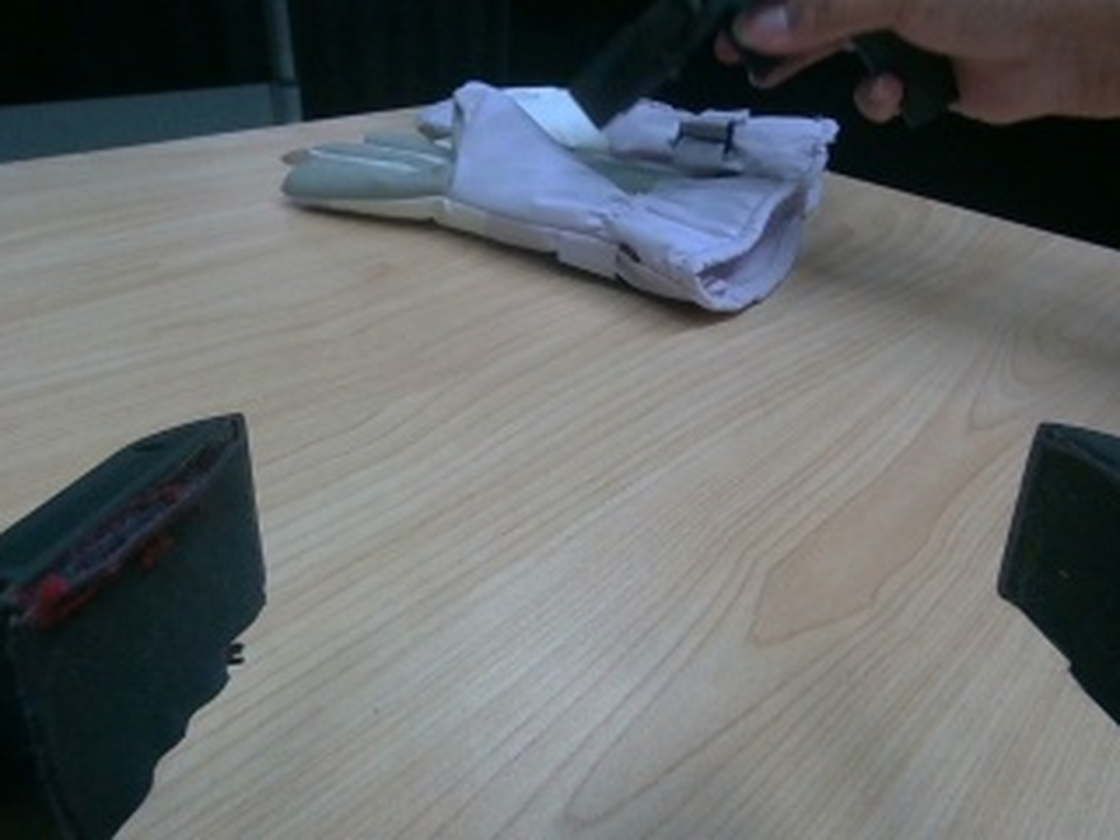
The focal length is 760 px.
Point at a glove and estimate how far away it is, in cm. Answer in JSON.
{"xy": [656, 225], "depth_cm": 29.8}
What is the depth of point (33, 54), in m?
1.316
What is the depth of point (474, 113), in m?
0.367
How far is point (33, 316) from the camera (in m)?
0.274
